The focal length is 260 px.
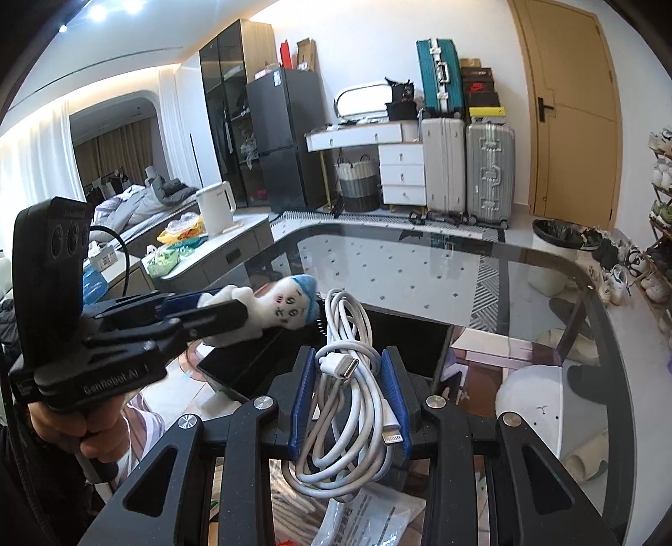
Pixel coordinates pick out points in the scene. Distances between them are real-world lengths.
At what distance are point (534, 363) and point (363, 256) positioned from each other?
34.8 cm

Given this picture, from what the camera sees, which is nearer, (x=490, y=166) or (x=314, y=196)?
(x=490, y=166)

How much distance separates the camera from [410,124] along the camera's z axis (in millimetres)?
1531

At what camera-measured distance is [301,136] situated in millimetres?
1975

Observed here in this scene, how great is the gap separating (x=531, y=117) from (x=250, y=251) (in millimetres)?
2268

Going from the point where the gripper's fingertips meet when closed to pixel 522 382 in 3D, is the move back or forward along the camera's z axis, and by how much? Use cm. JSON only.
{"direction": "forward", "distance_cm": 7.6}

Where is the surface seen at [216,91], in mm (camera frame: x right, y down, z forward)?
(-1499, -2250, 1963)

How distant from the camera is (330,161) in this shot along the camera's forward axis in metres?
2.216

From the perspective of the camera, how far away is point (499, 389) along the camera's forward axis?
207 mm

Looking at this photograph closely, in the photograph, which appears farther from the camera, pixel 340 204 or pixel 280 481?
pixel 340 204

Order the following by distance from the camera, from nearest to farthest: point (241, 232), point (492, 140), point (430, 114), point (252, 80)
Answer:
point (241, 232) < point (492, 140) < point (430, 114) < point (252, 80)

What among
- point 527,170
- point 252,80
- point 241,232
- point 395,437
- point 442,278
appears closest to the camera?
point 395,437

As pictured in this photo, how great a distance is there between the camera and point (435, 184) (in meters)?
1.673

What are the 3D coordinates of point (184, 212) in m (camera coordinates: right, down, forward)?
(-1.166, -0.559, 1.502)

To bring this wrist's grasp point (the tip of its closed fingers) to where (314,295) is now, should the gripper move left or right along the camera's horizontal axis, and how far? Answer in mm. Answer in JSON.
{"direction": "left", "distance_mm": 25}

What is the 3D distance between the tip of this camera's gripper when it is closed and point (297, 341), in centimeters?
15.3

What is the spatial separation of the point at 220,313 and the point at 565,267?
560mm

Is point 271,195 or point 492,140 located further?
point 271,195

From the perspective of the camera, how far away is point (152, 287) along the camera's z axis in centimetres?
63.4

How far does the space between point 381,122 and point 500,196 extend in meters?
1.039

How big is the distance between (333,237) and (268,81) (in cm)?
215.8

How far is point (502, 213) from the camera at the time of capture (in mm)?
1516

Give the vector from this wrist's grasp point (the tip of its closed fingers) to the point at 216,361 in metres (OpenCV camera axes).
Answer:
(-0.115, 0.025, 0.068)

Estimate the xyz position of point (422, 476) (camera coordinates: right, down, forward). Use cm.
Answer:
(5.7, 14.3, 15.5)

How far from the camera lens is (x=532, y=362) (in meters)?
0.221

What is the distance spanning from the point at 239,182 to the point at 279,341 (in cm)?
297.7

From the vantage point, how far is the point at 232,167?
2552 millimetres
